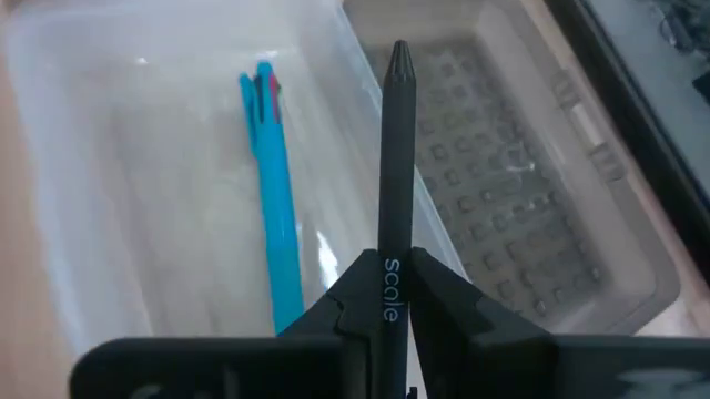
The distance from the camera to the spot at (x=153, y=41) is eighteen centimetres.
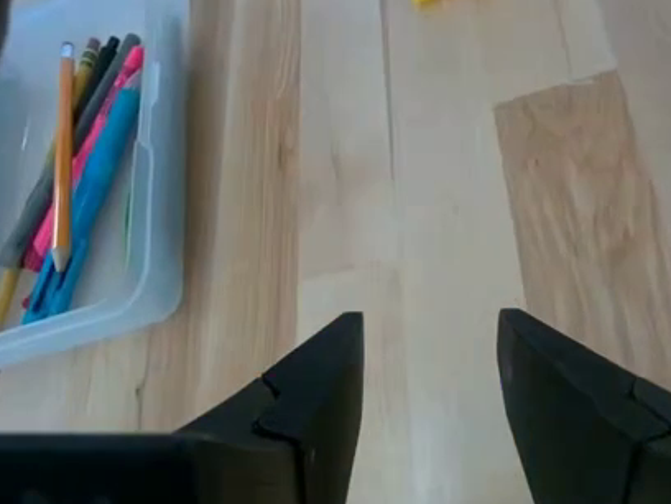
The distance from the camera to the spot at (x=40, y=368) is twenty-seven centimetres.
